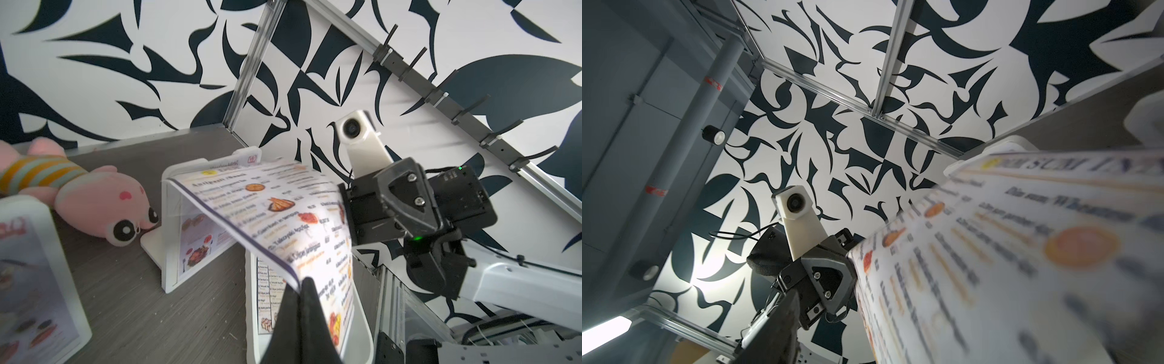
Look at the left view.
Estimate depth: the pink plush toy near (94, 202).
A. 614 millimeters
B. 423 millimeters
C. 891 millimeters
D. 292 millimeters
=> D
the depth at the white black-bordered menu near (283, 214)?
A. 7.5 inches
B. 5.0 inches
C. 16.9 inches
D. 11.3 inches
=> B
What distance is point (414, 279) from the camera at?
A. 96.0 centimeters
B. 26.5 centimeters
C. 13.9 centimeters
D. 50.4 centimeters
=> B
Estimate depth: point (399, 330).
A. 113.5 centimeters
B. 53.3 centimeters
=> B
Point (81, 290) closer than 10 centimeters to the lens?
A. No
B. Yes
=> A
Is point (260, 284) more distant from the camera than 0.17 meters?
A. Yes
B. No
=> A
